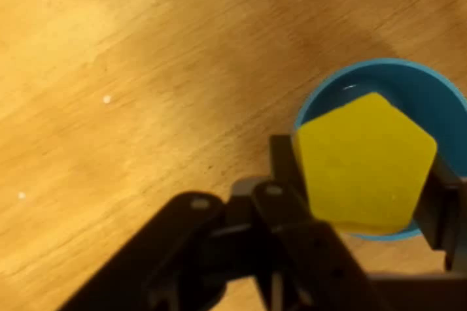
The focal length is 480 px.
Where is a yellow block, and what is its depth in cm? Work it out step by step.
Position in the image: (363, 149)
Edge pixels: (294, 136), (423, 185)
Apparent size = sqrt((423 - 294)**2 + (185 - 136)**2) = 138 px
Physical size ~ 4.0 cm
Distance from the camera = focal length * physical size / apparent size = 480 * 4.0 / 138 = 13.9 cm
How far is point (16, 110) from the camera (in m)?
0.302
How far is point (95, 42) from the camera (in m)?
0.294
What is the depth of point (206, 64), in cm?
29.1
